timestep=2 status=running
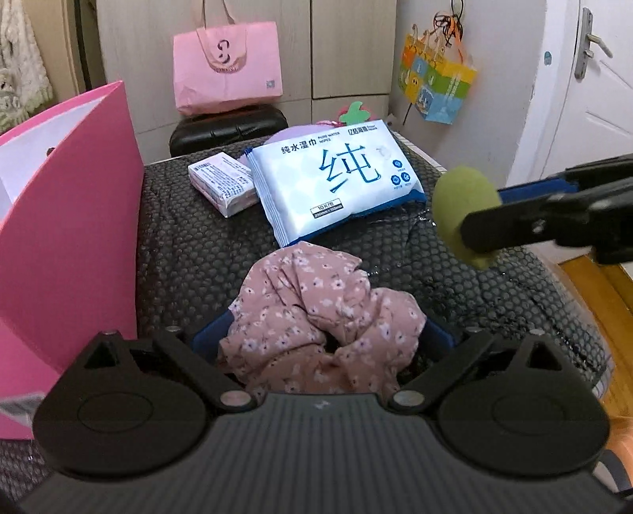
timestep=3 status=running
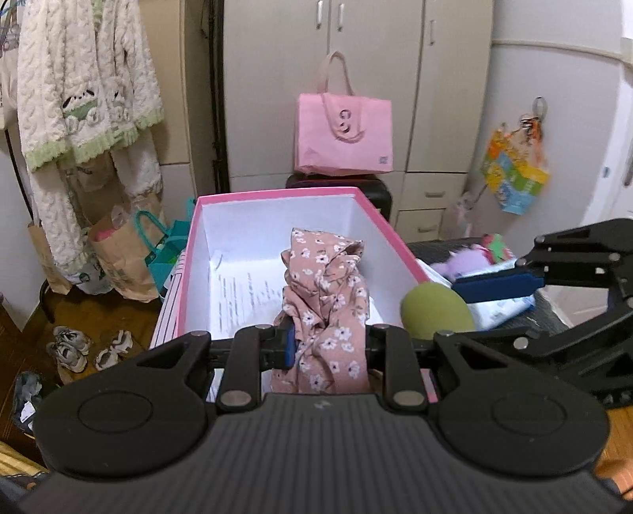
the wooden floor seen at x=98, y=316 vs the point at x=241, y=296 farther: wooden floor seen at x=98, y=316
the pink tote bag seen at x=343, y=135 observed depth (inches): 35.9
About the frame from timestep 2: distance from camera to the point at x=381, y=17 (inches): 33.4
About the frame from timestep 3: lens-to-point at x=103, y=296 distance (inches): 44.0
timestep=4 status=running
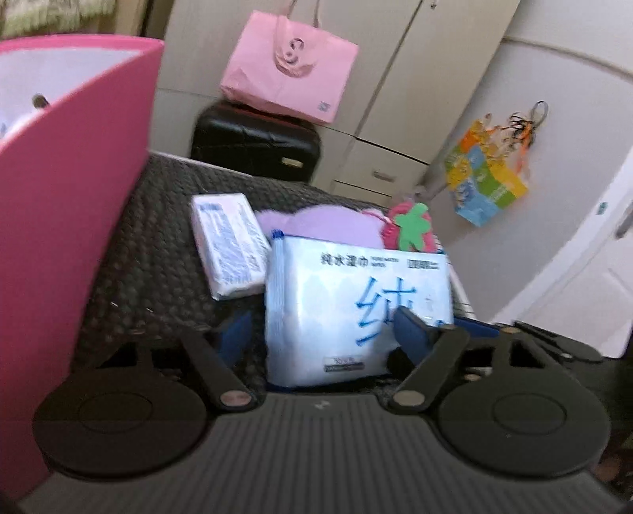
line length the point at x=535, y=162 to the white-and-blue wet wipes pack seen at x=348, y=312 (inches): 30.8
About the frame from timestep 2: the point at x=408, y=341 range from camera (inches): 4.1
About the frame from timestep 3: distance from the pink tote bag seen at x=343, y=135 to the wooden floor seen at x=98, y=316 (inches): 50.0
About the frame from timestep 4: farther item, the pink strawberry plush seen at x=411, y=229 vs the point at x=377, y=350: pink strawberry plush seen at x=411, y=229
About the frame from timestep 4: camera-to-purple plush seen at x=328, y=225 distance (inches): 7.9
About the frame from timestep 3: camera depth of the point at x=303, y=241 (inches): 5.7
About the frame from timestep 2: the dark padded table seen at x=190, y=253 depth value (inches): 7.9
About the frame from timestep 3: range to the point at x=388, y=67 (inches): 35.6
